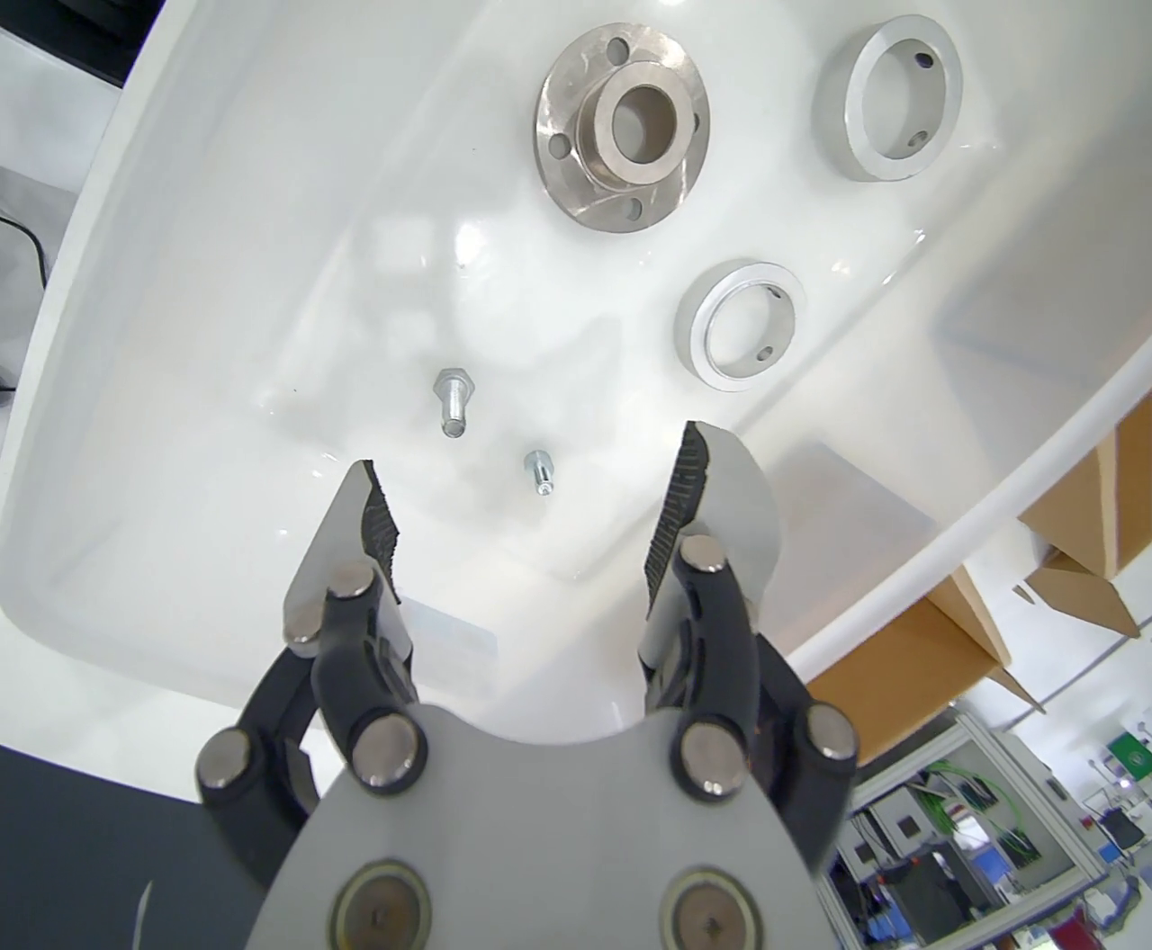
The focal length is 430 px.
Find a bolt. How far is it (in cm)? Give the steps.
Location: (454, 384)
Edge pixels: (453, 368), (453, 437)
Size in the image = 437 - 368 = 69 px
True size ≈ 2.7 cm
Depth = focal length · true size / size in the image = 430 · 2.7 / 69 = 16.8 cm
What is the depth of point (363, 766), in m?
0.055
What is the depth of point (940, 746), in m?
2.121
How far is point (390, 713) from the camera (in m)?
0.062
